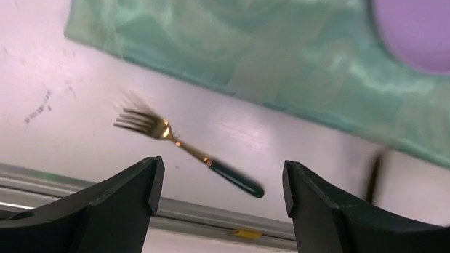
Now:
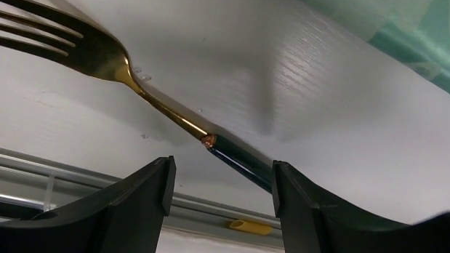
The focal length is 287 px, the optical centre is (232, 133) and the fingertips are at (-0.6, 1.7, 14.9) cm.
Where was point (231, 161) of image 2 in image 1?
[223, 175]
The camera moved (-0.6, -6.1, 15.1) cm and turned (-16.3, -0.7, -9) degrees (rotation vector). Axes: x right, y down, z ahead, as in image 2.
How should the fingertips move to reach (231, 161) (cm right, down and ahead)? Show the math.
Same point in image 1: (223, 175)
Lens distortion: small
Without the rotation = (223, 175) rotated by (16.3, 0.7, 9) degrees = (227, 91)
Shift in y = 91 − 161 = -70 px
Pixels from centre = 91 − 133 = -42 px
Depth = (focal length × move down − pixels from centre × move ahead) ÷ shift = (287 × (-6.1) − (-42) × 15.1) ÷ (-70) = (-1750.7 − (-634.2)) ÷ (-70) = -1116.5 ÷ (-70) = 15.9 cm
Right of the camera = (x − centre x) × depth ÷ focal length = (231 − 232) × 15.9 ÷ 287 = -0.1 cm
Down from the camera = (y − centre y) × depth ÷ focal length = (161 − 133) × 15.9 ÷ 287 = 1.6 cm
From the fingertips = (right, down, depth) − fingertips = (-0.1, 1.6, 15.9) − (-0.6, 1.7, 14.9) = (0.5, -0.1, 1.0) cm
Is that point where the fingertips would close? maybe
